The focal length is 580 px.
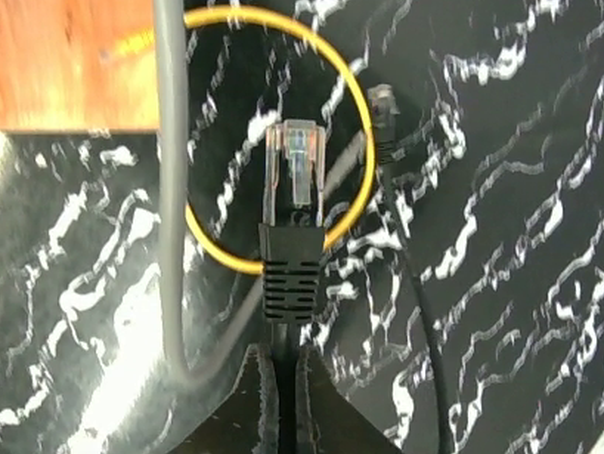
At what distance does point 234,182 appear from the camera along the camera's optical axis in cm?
42.4

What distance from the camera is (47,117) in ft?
1.282

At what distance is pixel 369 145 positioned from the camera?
0.434m

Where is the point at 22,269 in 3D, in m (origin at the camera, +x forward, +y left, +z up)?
(0.406, 0.198, -0.031)

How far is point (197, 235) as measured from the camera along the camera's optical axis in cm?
41.4

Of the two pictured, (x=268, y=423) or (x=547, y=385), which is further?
(x=547, y=385)

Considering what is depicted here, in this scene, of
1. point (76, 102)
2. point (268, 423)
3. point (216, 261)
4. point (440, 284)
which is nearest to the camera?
point (268, 423)

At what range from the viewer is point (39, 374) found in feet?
1.354

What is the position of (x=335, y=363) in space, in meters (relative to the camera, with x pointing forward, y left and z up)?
(0.446, -0.027, -0.107)

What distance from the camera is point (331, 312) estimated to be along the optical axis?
44.2 centimetres

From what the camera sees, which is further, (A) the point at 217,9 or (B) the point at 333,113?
(B) the point at 333,113

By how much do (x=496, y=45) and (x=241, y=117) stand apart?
0.653 ft

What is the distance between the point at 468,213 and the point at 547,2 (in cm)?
16.7

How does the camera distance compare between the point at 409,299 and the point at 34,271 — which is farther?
the point at 409,299

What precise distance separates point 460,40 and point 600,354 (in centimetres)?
28.1

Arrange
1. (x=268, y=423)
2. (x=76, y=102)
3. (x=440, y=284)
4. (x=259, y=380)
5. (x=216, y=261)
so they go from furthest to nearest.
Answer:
(x=440, y=284) → (x=216, y=261) → (x=76, y=102) → (x=259, y=380) → (x=268, y=423)

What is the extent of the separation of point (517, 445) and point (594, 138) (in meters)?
0.259

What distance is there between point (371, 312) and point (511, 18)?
0.244m

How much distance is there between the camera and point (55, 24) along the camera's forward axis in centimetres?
38.7

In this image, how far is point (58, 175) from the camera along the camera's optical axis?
40.5 cm

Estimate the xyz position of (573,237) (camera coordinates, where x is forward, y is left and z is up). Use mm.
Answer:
(468, -219, -9)

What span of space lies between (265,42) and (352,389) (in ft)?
0.878

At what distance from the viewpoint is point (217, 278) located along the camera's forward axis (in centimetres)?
42.7
